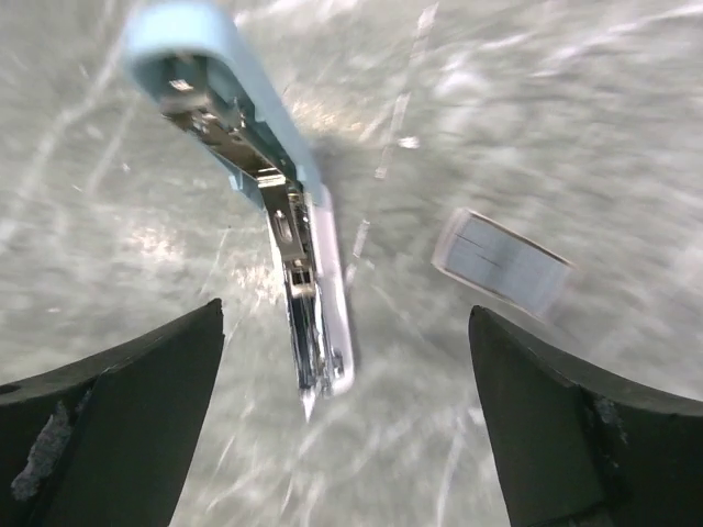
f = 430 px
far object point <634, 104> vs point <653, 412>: point <634, 104>
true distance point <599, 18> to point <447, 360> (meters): 0.173
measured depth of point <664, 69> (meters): 0.192
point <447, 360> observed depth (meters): 0.220
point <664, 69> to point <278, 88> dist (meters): 0.176
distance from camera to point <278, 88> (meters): 0.207
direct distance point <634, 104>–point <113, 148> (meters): 0.252
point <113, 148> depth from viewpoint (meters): 0.218
